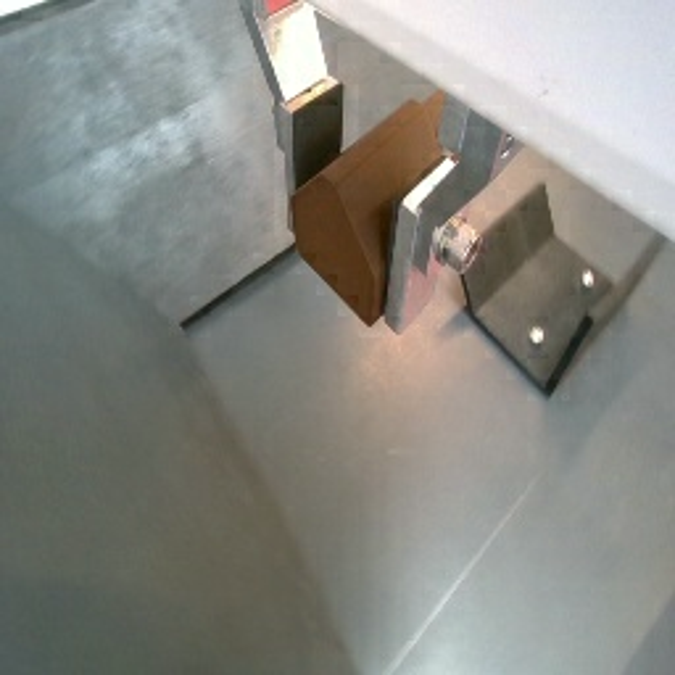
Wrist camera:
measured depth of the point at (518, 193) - 43.4cm
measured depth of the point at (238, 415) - 31.9cm
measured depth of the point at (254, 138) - 37.2cm
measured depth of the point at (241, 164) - 36.7cm
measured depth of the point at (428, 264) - 12.1cm
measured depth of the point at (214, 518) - 23.6cm
